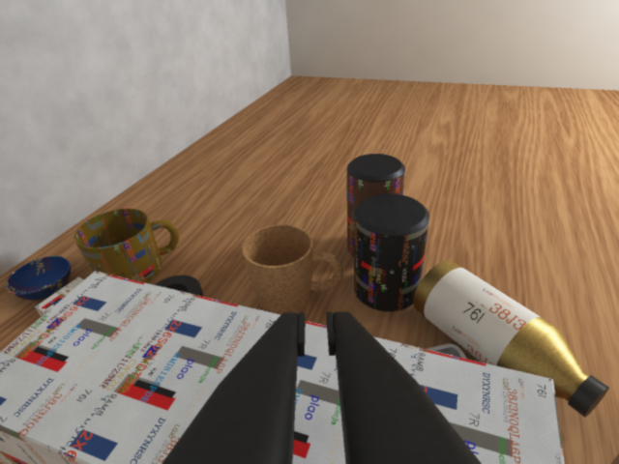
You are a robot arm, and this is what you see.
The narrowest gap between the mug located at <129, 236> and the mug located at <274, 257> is 12.3 cm.
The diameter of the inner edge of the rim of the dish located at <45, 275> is 6.8 cm.
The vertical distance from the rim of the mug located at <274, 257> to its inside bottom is 6.8 cm.
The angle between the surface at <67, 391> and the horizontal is 0 deg.
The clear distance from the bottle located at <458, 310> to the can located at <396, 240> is 1.3 cm.
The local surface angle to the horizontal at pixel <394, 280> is 90 deg.
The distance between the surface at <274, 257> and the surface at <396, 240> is 15.8 cm.
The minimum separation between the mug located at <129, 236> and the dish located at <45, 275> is 2.7 cm.
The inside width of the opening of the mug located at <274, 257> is 7.0 cm.
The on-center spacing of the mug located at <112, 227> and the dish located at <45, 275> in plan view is 10.3 cm.
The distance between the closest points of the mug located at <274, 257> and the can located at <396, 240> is 1.4 cm.
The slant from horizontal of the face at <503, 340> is 49 deg.
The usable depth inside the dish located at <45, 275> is 1.7 cm.
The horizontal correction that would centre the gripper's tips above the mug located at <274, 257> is 23.9 cm.
